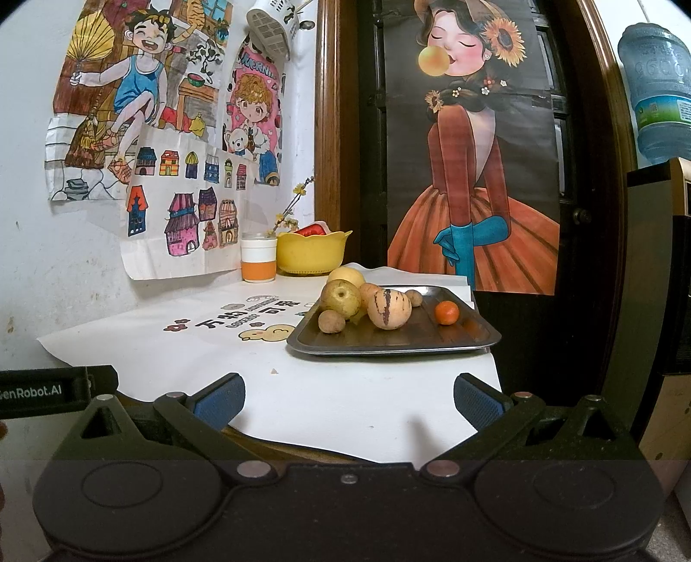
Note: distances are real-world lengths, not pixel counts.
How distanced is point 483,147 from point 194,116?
882 mm

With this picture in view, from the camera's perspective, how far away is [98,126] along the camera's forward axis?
317mm

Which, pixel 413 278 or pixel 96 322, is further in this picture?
pixel 413 278

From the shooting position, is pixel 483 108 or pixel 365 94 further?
pixel 365 94

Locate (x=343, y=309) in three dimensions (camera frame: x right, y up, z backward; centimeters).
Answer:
(-0.7, -1.5, -39.1)

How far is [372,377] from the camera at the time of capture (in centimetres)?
25.4

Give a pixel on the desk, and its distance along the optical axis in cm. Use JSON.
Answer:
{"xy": [164, 342], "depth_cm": 31.9}

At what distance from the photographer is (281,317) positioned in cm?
43.3

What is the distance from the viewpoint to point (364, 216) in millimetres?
1117

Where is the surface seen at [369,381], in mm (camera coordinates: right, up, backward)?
(16, -66, -249)

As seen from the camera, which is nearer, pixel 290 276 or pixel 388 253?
pixel 290 276

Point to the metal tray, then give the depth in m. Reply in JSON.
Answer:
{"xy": [449, 344], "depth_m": 0.286}

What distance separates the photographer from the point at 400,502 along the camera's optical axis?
4.6 cm

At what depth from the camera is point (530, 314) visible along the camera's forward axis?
39.39 inches

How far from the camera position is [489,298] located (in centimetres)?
103.8

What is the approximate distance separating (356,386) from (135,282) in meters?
0.41

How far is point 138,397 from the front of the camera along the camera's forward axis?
19.9cm

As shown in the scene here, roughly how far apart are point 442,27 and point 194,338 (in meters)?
1.30

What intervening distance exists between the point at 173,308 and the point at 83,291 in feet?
0.51
